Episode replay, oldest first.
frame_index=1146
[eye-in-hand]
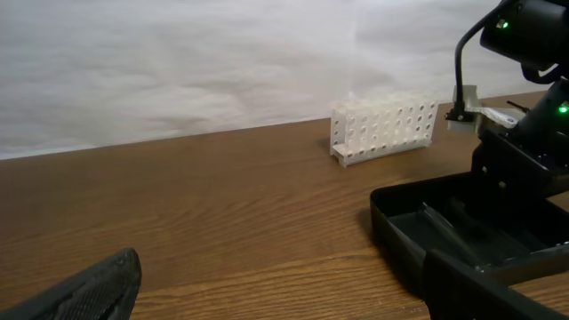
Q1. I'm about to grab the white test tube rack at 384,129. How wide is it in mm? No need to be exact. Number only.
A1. 99

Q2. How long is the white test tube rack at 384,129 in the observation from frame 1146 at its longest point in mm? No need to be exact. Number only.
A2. 186

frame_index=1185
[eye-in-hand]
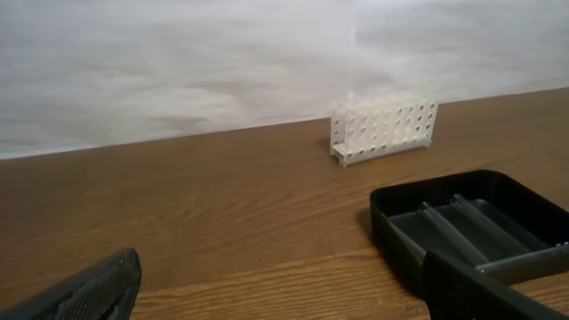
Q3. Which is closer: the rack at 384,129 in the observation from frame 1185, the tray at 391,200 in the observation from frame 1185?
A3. tray

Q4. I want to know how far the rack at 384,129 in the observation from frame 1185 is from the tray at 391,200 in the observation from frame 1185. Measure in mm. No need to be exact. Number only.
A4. 166

